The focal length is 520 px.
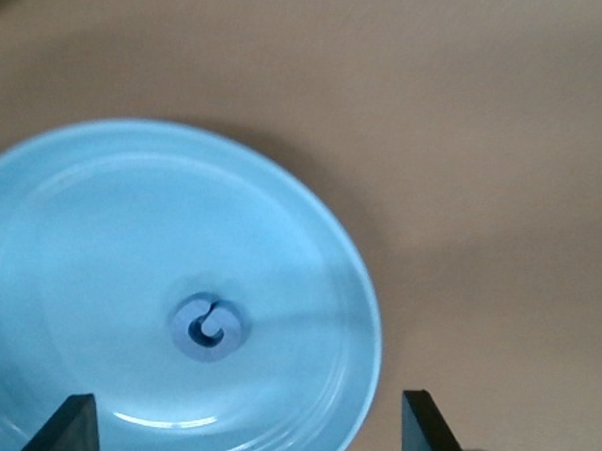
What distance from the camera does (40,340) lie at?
230 mm

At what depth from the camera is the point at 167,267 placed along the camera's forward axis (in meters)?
0.219

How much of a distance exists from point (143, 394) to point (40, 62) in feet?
0.497

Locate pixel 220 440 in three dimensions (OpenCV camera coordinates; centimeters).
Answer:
(-3.8, 10.1, 24.3)

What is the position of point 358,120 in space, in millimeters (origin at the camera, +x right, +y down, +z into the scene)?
(23, -42, 207)

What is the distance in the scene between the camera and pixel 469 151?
212mm

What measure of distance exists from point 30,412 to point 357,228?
0.560ft

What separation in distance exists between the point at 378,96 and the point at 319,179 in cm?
4.1

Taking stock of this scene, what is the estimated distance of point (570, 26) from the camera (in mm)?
197

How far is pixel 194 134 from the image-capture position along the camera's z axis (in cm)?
18.7

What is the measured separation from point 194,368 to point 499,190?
155 millimetres

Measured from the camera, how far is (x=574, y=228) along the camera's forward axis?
224 mm

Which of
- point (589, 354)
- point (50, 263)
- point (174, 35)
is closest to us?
point (174, 35)

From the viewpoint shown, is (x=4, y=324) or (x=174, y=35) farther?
(x=4, y=324)

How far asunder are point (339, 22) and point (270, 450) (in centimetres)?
18.7

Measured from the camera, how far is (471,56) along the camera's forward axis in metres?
0.200

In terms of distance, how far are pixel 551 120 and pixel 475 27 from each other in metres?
0.049

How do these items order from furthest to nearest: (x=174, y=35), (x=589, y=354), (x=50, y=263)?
(x=589, y=354) → (x=50, y=263) → (x=174, y=35)

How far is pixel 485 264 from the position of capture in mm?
229

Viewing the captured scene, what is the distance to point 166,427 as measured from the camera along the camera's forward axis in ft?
0.802

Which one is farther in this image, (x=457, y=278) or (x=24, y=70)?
(x=457, y=278)

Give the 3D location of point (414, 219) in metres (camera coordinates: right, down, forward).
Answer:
(0.048, -0.003, 0.221)

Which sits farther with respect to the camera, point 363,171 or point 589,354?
point 589,354
